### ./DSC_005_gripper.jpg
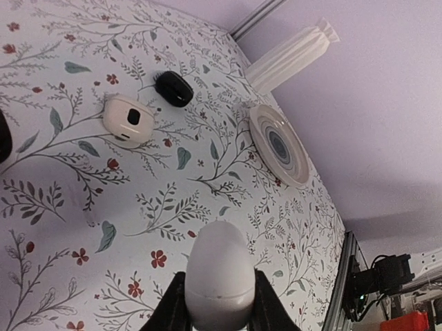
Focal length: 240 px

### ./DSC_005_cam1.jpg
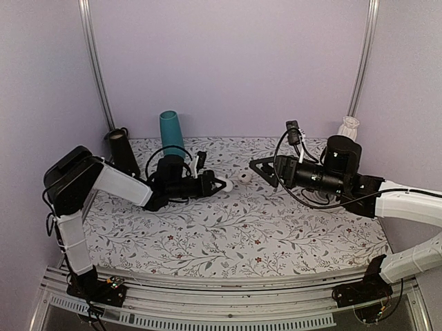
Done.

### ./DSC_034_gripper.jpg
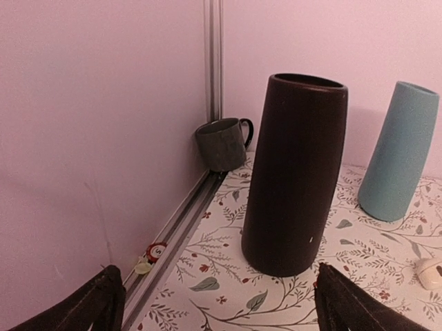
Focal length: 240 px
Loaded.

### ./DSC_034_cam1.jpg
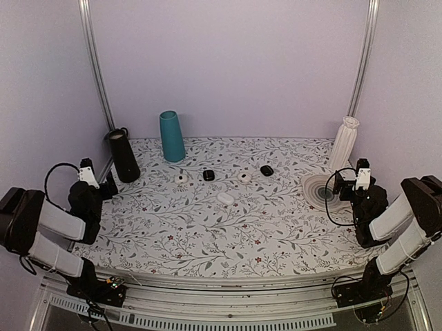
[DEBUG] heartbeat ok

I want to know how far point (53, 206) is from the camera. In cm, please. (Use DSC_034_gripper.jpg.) About 17.6 cm.
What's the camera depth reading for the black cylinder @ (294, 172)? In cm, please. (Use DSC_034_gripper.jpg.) About 18.6 cm.
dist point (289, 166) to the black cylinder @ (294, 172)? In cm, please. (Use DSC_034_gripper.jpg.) About 0.7 cm.
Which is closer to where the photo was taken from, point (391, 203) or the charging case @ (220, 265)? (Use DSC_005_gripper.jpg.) The charging case @ (220, 265).
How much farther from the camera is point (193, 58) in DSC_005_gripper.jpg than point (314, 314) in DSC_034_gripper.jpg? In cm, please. 20.6 cm.
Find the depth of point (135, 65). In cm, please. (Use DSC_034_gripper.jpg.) About 26.2 cm.
